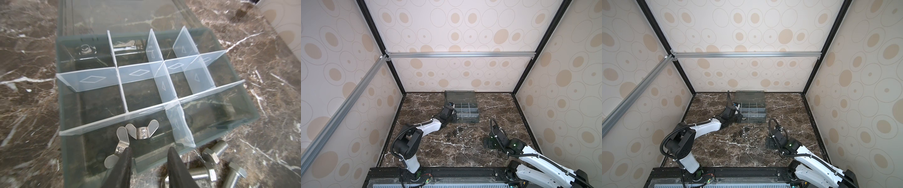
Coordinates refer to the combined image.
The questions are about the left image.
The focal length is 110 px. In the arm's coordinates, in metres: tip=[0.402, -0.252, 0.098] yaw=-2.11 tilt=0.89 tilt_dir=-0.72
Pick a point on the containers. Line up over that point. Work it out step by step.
Containers: at (100, 104)
Going straight down, the gripper lands at: (138, 147)
Offset right in the image ~ -0.067 m
Offset up in the image ~ 0.065 m
Image right, in the arm's axes = (cos(yaw), sin(yaw)) = (cos(-2.11), sin(-2.11)) = (-0.513, -0.858)
Image up, in the arm's axes = (-sin(yaw), cos(yaw)) = (0.858, -0.513)
Move = offset right * image right + offset up * image up = -0.067 * (-0.513, -0.858) + 0.065 * (0.858, -0.513) = (0.090, 0.024) m
Target = tip + move = (0.402, -0.252) + (0.090, 0.024) = (0.492, -0.228) m
Length of the move = sqrt(0.090**2 + 0.024**2) = 0.093 m
Lined up to begin with (within 0.02 m)? 0.093 >= 0.02, so no
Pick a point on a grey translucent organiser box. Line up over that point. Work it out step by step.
Grey translucent organiser box: at (231, 127)
Going straight down, the gripper lands at: (138, 147)
Offset right in the image ~ 0.138 m
Offset up in the image ~ 0.028 m
Image right, in the arm's axes = (cos(yaw), sin(yaw)) = (cos(-2.11), sin(-2.11)) = (-0.513, -0.858)
Image up, in the arm's axes = (-sin(yaw), cos(yaw)) = (0.858, -0.513)
Move = offset right * image right + offset up * image up = 0.138 * (-0.513, -0.858) + 0.028 * (0.858, -0.513) = (-0.047, -0.133) m
Target = tip + move = (0.402, -0.252) + (-0.047, -0.133) = (0.355, -0.385) m
Length of the move = sqrt((-0.047)**2 + (-0.133)**2) = 0.141 m
Lined up to begin with (within 0.02 m)? 0.141 >= 0.02, so no
